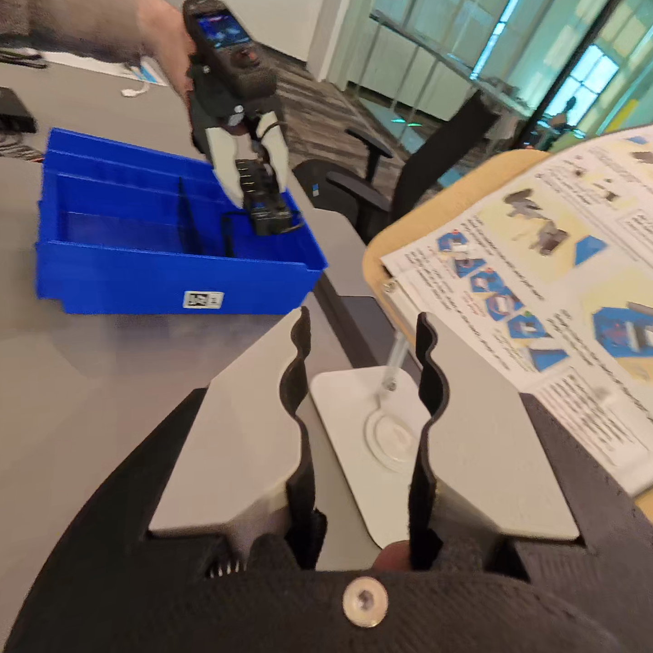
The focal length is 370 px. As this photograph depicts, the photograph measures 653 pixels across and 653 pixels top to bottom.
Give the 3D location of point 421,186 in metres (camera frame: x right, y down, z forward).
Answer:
(0.357, -0.503, 1.349)

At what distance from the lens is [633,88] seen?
467.5 centimetres

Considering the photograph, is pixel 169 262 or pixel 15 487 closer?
pixel 15 487

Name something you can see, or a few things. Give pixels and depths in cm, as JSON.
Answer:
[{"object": "hub", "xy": [264, 206], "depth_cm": 44.6}, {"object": "grey tabletop", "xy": [44, 410], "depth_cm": 34.6}]

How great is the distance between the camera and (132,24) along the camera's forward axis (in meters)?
0.396

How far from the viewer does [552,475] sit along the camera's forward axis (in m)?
0.065

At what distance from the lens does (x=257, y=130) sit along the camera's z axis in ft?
1.445

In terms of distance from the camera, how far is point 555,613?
0.141ft

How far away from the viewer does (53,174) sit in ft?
1.624

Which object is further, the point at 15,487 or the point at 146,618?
the point at 15,487

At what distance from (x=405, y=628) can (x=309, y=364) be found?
0.449 meters

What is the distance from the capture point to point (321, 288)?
621 millimetres

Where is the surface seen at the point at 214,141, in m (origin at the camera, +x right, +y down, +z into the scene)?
(-0.116, -0.195, 0.426)

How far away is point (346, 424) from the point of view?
0.436m

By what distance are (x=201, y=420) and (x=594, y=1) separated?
7.290 meters

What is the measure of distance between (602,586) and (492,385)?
0.048 meters

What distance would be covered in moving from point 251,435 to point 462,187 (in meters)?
0.396
